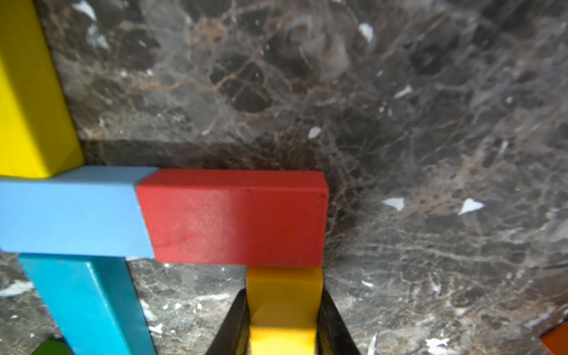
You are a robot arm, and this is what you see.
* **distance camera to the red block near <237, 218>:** 6 cm
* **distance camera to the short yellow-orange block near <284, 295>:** 8 cm
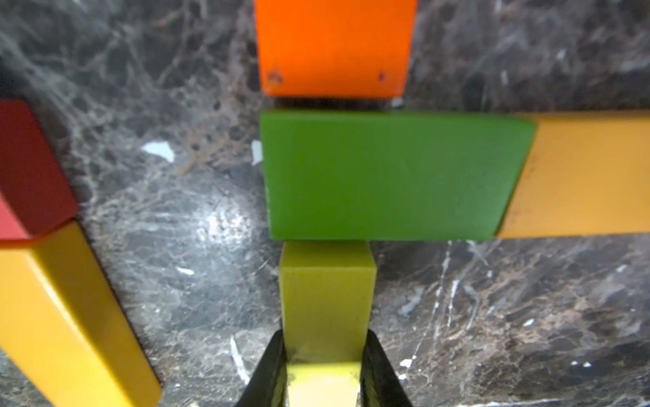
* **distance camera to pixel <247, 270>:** 8 cm
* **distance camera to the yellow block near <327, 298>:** 7 cm
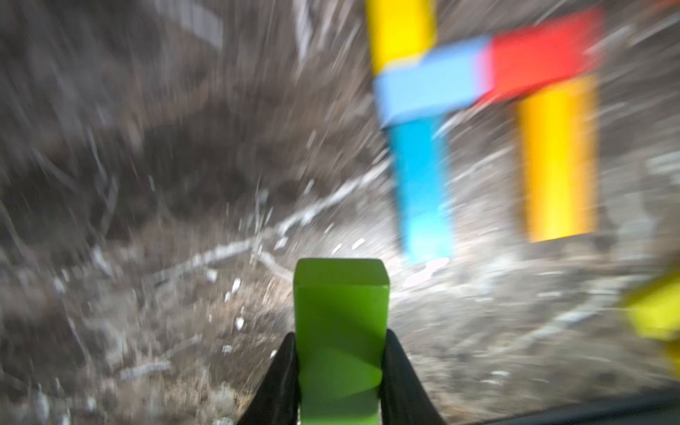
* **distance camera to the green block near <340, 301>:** 7 cm
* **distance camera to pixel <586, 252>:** 18 cm
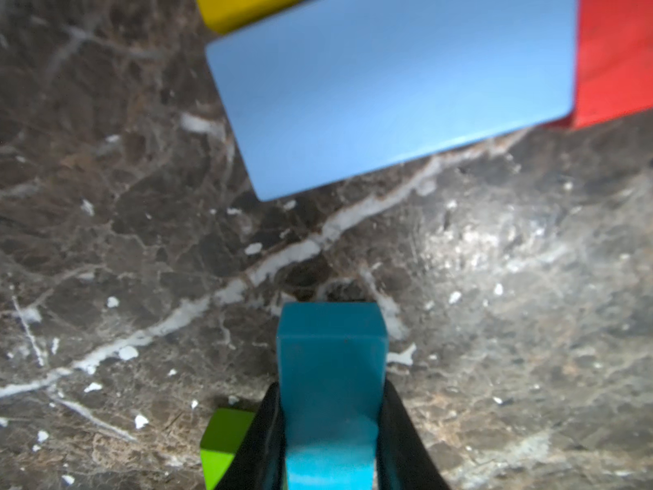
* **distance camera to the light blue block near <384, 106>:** 5 cm
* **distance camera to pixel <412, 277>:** 8 cm
